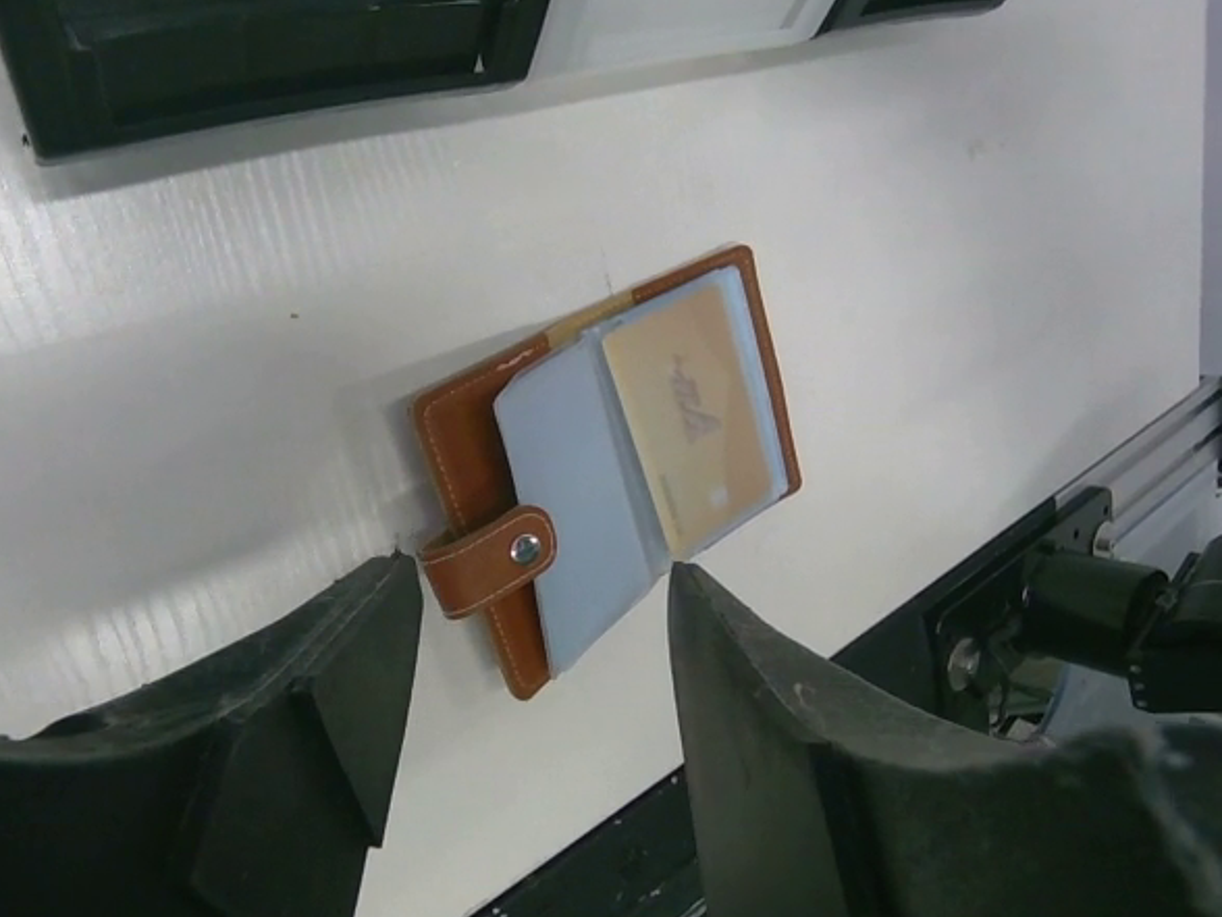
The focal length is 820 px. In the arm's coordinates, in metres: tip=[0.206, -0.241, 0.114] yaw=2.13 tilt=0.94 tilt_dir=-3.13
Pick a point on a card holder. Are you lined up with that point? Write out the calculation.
Card holder: pixel (499, 541)
Going straight down, the gripper lands at: (345, 498)
Error right in the image ≈ 0.027 m
Error up in the image ≈ -0.009 m
Image right, in the arm's axes = (cos(yaw), sin(yaw)) = (cos(2.13), sin(2.13)) = (-0.531, 0.848)
Image up, in the arm's axes = (-sin(yaw), cos(yaw)) = (-0.848, -0.531)
Move = error right * image right + error up * image up = 0.027 * (-0.531, 0.848) + (-0.009) * (-0.848, -0.531) = (-0.007, 0.028) m
New position = tip + move = (0.206, -0.241) + (-0.007, 0.028) = (0.199, -0.213) m
Length of the move = sqrt((-0.007)^2 + 0.028^2) = 0.029 m
Lined up (within 0.02 m)? 0.029 >= 0.02, so no
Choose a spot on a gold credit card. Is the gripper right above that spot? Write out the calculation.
Gold credit card: pixel (674, 364)
Going straight down, the gripper lands at: (345, 498)
Error right in the image ≈ 0.115 m
Error up in the image ≈ 0.039 m
Image right, in the arm's axes = (cos(yaw), sin(yaw)) = (cos(2.13), sin(2.13)) = (-0.531, 0.848)
Image up, in the arm's axes = (-sin(yaw), cos(yaw)) = (-0.848, -0.531)
Move = error right * image right + error up * image up = 0.115 * (-0.531, 0.848) + 0.039 * (-0.848, -0.531) = (-0.094, 0.077) m
New position = tip + move = (0.206, -0.241) + (-0.094, 0.077) = (0.112, -0.164) m
Length of the move = sqrt((-0.094)^2 + 0.077^2) = 0.122 m
Lined up (within 0.02 m)? 0.122 >= 0.02, so no
